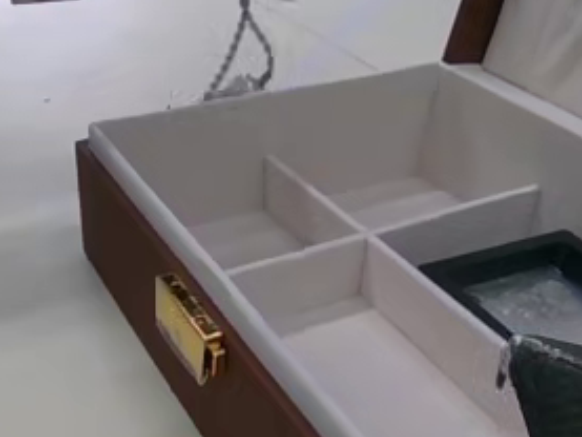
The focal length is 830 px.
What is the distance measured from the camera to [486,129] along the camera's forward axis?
35.5 cm

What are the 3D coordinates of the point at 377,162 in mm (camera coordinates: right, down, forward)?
(36, -23, 374)

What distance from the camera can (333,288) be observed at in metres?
0.30

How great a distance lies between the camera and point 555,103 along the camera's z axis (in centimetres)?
35.8

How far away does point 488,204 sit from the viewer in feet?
1.06

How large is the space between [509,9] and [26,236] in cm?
23.0

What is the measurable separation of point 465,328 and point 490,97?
0.12 meters

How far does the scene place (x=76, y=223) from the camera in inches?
13.86

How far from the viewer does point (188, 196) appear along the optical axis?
0.33 metres

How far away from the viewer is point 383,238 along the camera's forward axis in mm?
301

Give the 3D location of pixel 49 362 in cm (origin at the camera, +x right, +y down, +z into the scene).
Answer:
(-8.4, 5.0, 27.2)

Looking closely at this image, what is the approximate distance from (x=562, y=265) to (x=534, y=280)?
1.5 cm

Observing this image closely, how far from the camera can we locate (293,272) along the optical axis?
28.5 cm

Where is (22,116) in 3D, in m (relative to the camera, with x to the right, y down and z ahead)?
(-0.150, -0.057, 0.446)

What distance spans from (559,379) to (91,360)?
8.25 inches

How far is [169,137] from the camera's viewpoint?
32.1cm
